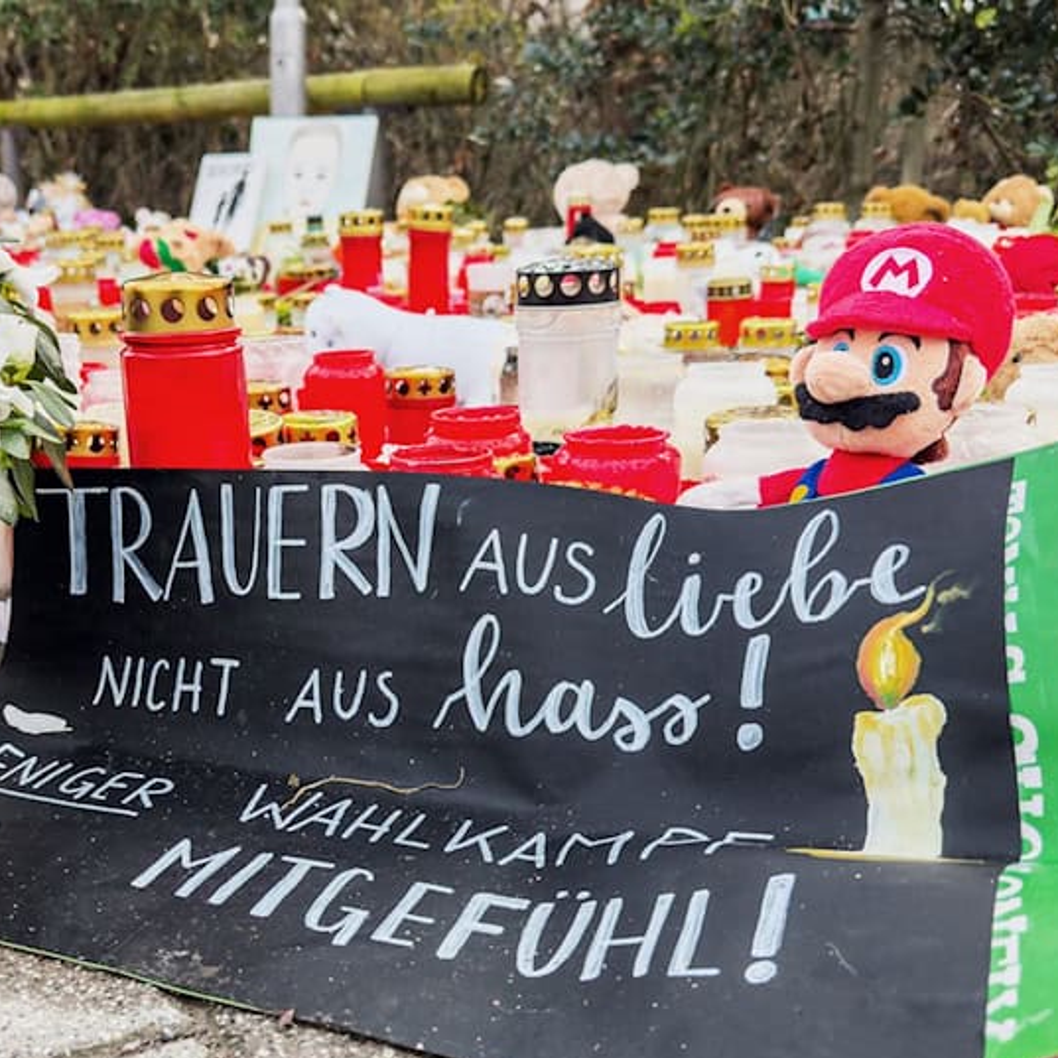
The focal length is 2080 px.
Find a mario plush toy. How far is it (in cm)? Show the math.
Location: (891, 363)
Endpoints: (777, 505), (978, 245)
Size in the image = sqrt((978 - 777)^2 + (505 - 245)^2) = 329 px
Actual size: about 15.7 cm
Distance = focal length * actual size / size in the image = 2080 * 15.7 / 329 = 99.3 cm
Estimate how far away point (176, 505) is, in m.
1.144
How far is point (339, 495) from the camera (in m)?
1.092
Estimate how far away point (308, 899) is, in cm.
96.1
